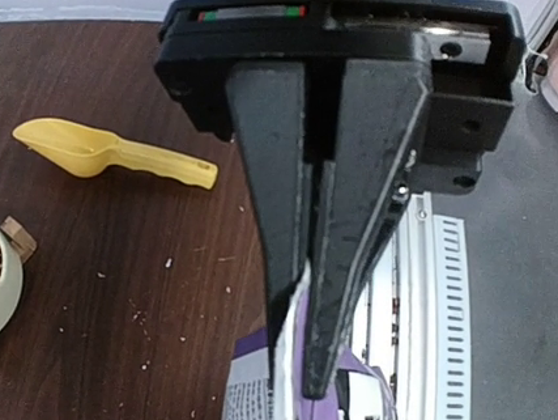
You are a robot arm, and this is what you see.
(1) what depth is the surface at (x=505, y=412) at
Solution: 15 inches
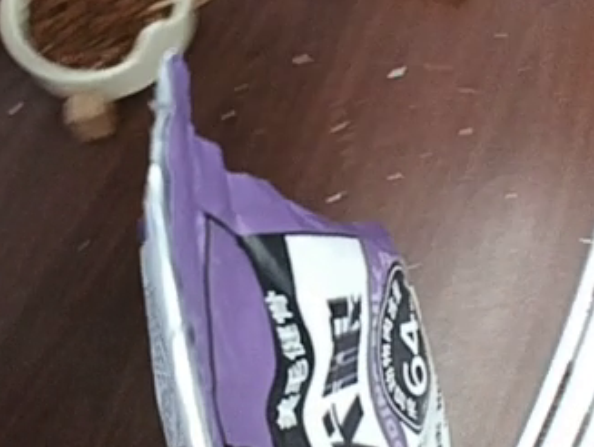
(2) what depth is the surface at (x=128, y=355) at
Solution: 14 inches
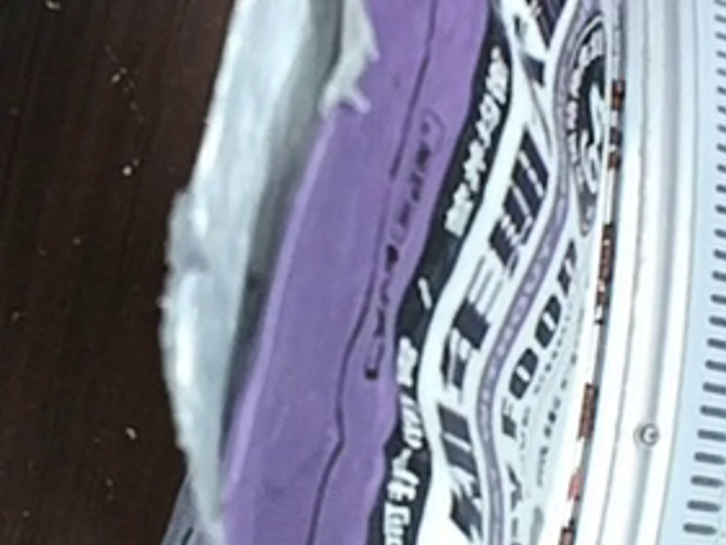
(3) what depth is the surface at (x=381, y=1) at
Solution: 4 inches
